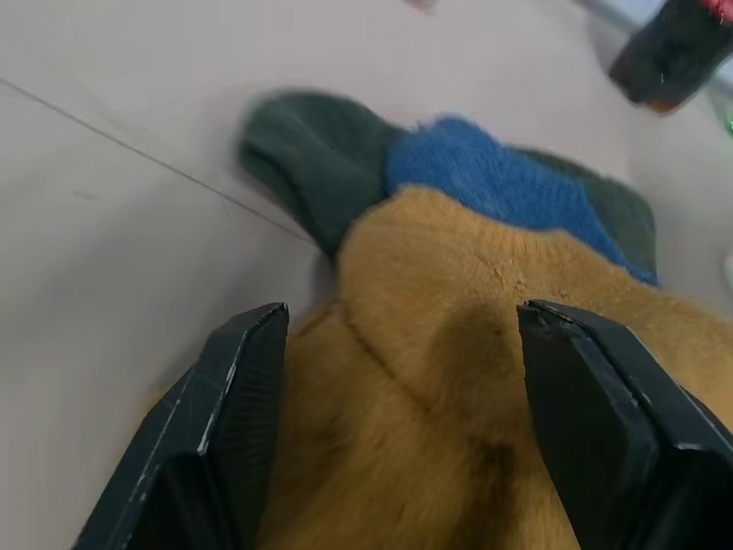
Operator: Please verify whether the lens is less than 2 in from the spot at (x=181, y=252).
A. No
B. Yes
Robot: A
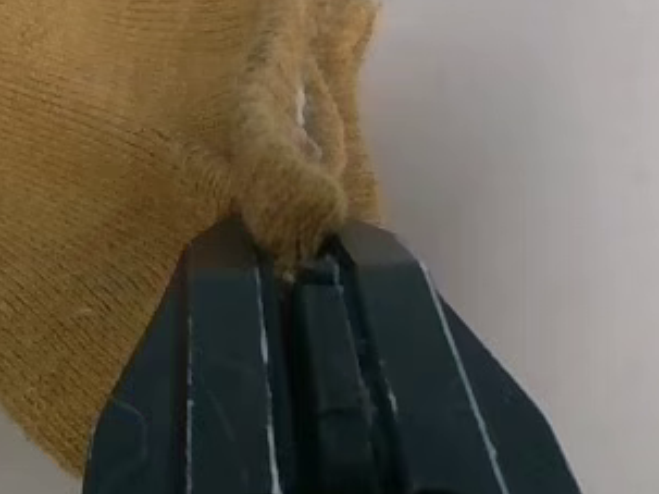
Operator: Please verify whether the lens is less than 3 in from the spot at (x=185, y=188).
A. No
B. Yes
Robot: A
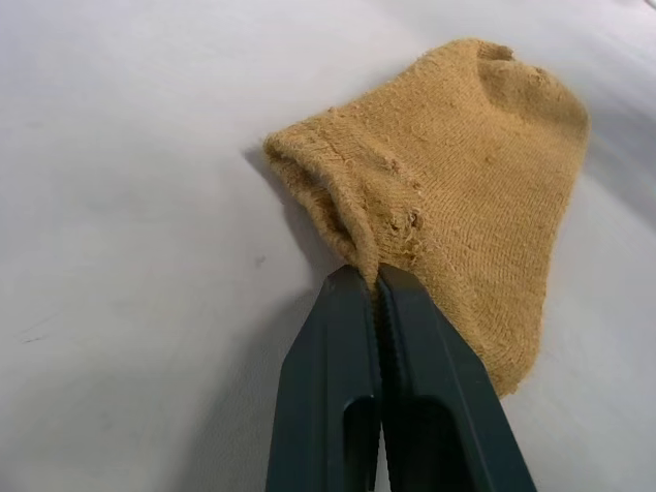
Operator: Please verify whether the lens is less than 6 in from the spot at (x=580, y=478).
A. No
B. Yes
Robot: B
